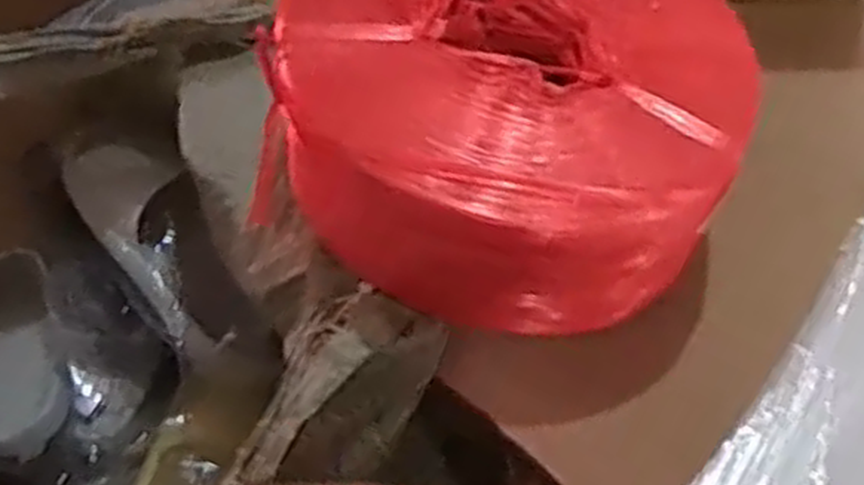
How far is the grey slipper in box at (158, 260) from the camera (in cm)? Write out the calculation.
Edges: (86, 133), (248, 356)
Physical size ≈ 22.6 cm
Size in the image = √((248 − 86)² + (356 − 133)²) = 276 px
Focal length ≈ 970 px
Distance = focal length × physical size / size in the image = 970 × 22.6 / 276 = 79.4 cm
